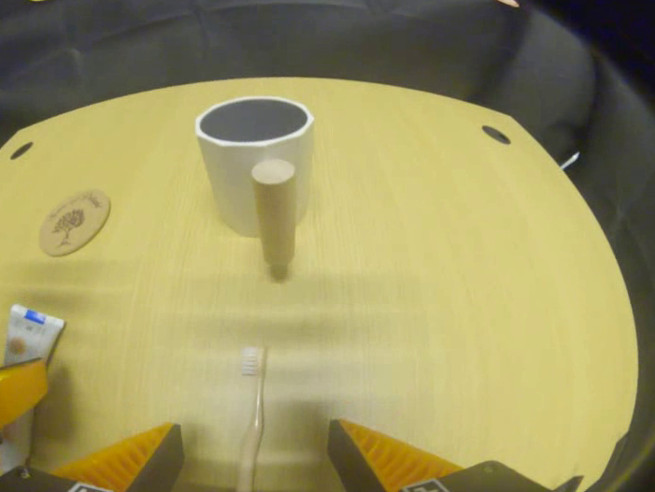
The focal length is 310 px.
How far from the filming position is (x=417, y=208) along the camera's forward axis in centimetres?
28.6

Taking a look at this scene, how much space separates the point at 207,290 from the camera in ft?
0.69

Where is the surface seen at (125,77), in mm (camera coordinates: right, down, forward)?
(-411, -472, 470)

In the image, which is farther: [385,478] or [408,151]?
[408,151]

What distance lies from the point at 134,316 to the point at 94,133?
378 millimetres

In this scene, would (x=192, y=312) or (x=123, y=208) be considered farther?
(x=123, y=208)

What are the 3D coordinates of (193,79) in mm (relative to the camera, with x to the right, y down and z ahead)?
(-250, -424, 509)

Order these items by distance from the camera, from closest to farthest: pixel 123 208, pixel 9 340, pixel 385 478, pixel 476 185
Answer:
pixel 385 478
pixel 9 340
pixel 123 208
pixel 476 185

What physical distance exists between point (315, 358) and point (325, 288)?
60 mm

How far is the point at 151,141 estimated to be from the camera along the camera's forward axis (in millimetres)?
323

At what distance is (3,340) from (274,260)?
28.5 cm

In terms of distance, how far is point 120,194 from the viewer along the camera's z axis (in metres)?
0.26

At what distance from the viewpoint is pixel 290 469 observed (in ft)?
0.47

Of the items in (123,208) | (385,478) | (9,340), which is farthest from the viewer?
(123,208)

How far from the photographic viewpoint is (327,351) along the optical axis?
195 mm

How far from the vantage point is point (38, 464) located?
87 millimetres

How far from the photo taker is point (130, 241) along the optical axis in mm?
230

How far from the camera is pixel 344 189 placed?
29.0cm

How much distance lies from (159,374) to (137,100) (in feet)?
1.72

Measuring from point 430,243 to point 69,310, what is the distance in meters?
0.33

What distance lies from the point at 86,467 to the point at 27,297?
23.7 cm

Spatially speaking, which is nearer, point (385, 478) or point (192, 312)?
point (385, 478)

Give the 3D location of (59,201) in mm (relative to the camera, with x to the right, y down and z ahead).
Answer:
(-308, -78, 251)
